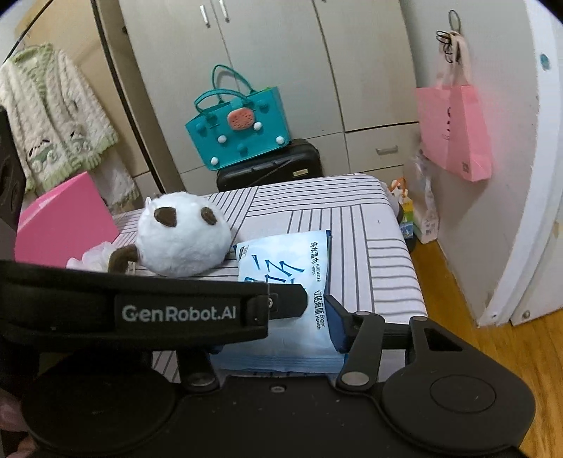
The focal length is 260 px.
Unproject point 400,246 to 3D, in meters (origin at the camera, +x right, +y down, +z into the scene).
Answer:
(0.097, 0.002, 0.191)

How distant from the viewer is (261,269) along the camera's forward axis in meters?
0.181

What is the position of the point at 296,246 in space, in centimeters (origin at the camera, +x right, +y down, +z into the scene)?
(1.4, 0.1, 19.7)

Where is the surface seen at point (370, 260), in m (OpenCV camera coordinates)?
(0.069, 0.012, 0.185)

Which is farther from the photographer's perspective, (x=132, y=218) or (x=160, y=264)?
(x=132, y=218)

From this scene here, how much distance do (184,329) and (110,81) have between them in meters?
1.275

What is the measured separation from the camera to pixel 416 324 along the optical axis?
0.091 metres

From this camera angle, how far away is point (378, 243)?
199mm

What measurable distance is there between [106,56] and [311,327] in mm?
917

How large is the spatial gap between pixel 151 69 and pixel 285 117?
21.94 inches

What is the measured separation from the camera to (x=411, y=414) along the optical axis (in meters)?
0.042

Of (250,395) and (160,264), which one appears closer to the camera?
(250,395)

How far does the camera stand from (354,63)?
0.754 m

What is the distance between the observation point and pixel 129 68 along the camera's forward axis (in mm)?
858

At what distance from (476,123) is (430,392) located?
2.299 feet

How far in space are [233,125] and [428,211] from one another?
0.797m

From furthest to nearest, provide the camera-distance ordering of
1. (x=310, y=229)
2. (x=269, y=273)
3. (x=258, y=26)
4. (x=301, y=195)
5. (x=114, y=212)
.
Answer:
(x=114, y=212)
(x=258, y=26)
(x=301, y=195)
(x=310, y=229)
(x=269, y=273)

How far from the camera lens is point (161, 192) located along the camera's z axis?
2.787 ft

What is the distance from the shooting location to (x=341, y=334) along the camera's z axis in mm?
109

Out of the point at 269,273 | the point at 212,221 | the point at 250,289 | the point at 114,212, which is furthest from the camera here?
the point at 114,212

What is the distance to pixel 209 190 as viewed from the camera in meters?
1.054

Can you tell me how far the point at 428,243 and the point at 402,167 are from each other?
354mm

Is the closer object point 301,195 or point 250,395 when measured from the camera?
point 250,395
